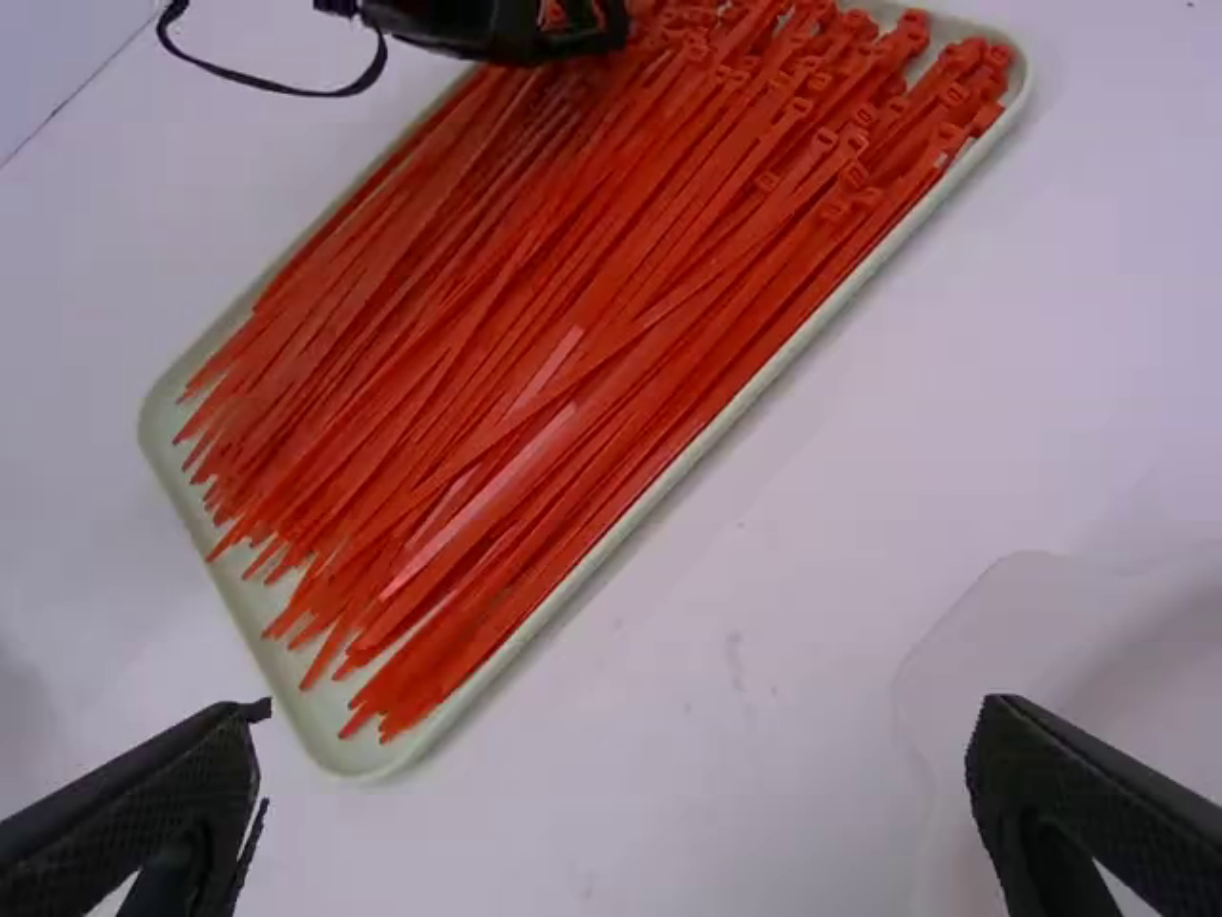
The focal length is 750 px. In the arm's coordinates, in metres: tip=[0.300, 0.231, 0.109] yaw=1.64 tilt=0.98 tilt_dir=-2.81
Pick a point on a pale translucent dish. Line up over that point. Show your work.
Pale translucent dish: pixel (1108, 612)
Going straight down, the gripper lands at: (798, 803)
Offset right in the picture: about 0.081 m
Offset up in the picture: about 0.036 m
Picture right, in the arm's axes = (cos(yaw), sin(yaw)) = (cos(1.64), sin(1.64)) = (-0.069, 0.998)
Picture up, in the arm's axes = (-sin(yaw), cos(yaw)) = (-0.998, -0.069)
Move = offset right * picture right + offset up * picture up = 0.081 * (-0.069, 0.998) + 0.036 * (-0.998, -0.069) = (-0.042, 0.078) m
Goal = tip + move = (0.300, 0.231) + (-0.042, 0.078) = (0.258, 0.309) m
Length of the move = sqrt((-0.042)^2 + 0.078^2) = 0.089 m
Lined up already (within 0.02 m)? 0.089 >= 0.02, so no
